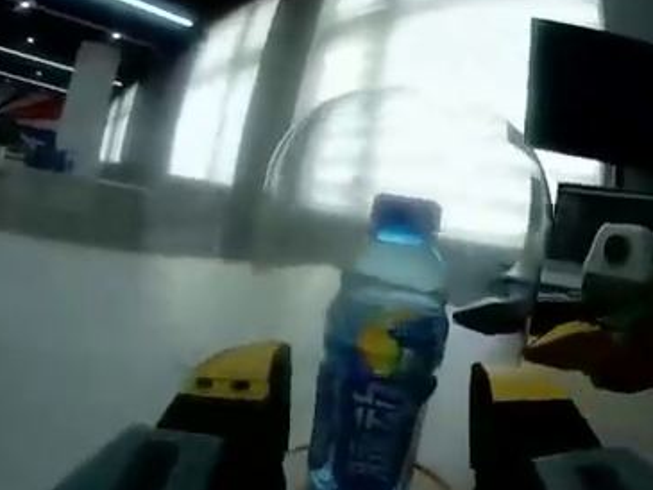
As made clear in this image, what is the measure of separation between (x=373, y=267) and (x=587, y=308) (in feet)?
0.671

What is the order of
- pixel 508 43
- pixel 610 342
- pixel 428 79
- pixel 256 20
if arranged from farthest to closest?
pixel 256 20, pixel 428 79, pixel 508 43, pixel 610 342

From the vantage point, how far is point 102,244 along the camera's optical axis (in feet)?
3.147

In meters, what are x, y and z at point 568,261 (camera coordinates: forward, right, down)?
(0.924, 0.678, 0.067)

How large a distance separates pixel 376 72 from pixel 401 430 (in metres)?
1.890

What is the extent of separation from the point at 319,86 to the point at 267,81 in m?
0.614

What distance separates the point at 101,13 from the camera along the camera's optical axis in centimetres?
300.1

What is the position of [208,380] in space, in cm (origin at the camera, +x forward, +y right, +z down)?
(9.5, -3.3, 3.7)

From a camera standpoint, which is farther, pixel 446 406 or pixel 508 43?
pixel 508 43

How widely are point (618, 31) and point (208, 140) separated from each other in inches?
117.88

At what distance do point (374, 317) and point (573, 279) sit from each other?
2.547ft

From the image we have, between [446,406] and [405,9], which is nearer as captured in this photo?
[446,406]

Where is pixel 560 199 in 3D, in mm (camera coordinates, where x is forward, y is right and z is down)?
(947, 676, -119)

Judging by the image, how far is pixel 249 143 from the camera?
8.524 ft

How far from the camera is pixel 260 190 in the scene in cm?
244.8

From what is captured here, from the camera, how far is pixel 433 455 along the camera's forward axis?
13.01 inches

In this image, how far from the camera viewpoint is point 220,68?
3.116 metres

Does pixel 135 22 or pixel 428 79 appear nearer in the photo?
pixel 428 79

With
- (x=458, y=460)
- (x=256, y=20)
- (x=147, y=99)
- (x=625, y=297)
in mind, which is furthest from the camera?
(x=147, y=99)

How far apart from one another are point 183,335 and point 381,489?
44.1 centimetres

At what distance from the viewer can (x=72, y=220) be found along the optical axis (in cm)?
88.7

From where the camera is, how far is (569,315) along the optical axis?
0.259 m

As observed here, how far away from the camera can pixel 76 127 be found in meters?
3.733
